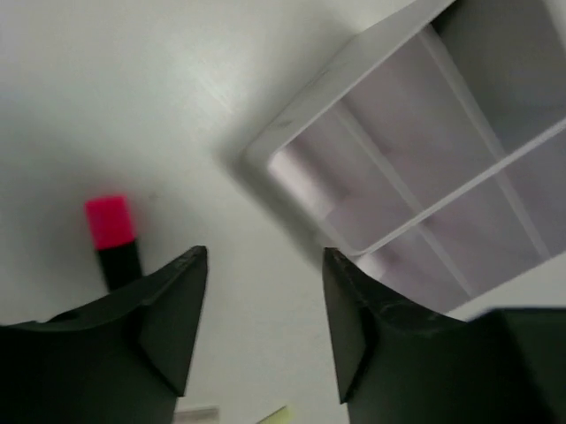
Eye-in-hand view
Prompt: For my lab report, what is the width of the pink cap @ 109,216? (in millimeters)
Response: 27

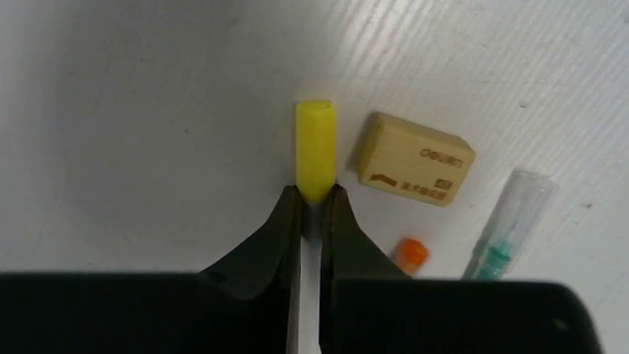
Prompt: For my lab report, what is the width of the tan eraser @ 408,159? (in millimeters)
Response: 23

